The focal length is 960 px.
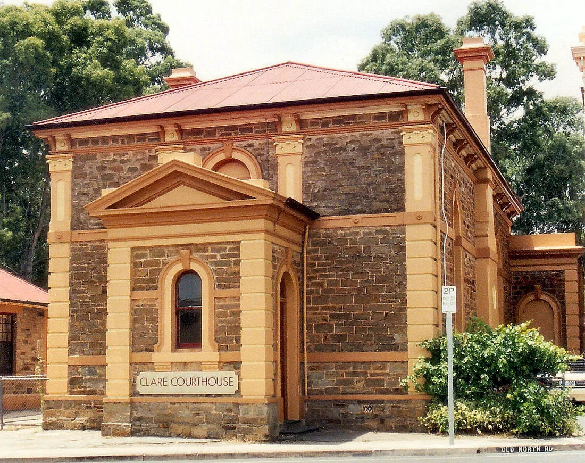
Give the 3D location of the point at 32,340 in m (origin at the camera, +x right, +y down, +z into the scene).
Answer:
(-7.54, 3.16, 27.86)

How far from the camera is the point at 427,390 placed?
1806 centimetres

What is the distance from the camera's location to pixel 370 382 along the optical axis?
735 inches

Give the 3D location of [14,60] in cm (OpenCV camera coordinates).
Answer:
(-1013, -623, 3509)

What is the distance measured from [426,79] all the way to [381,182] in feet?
81.0

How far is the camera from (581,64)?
104ft

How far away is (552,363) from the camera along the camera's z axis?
17656mm

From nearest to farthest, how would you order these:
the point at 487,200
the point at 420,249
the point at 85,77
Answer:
the point at 420,249
the point at 487,200
the point at 85,77

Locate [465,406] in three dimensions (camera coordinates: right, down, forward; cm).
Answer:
(315, 320, 1758)

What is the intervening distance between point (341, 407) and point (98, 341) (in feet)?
17.3

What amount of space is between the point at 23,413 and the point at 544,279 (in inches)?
708

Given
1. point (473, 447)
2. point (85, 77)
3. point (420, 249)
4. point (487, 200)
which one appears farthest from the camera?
point (85, 77)

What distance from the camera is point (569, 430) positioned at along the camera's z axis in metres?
17.2

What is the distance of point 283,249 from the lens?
18.2m

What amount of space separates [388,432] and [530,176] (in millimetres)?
26743

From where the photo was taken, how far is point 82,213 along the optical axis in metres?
20.7

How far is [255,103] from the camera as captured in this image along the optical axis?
65.1ft

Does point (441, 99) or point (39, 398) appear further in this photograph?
point (39, 398)

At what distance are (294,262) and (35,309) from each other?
12226 mm

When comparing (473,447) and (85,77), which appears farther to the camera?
(85,77)

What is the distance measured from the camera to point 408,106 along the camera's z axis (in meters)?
19.0

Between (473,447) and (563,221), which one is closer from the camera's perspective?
(473,447)

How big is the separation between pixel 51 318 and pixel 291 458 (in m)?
7.41
